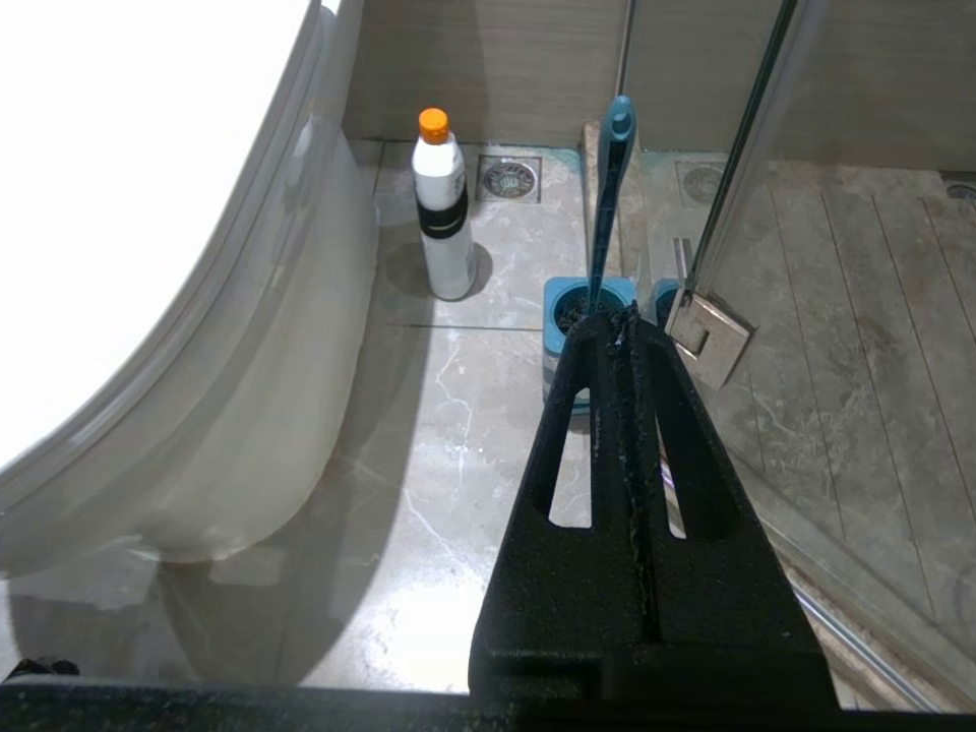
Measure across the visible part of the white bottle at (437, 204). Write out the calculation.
True span ≈ 5.6 cm
Edges: (418, 207), (467, 200)
Span in the image = √((467 - 418)² + (207 - 200)²) = 49 px
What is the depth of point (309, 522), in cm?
69.8
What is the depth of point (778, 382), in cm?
48.6
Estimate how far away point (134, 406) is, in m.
0.35
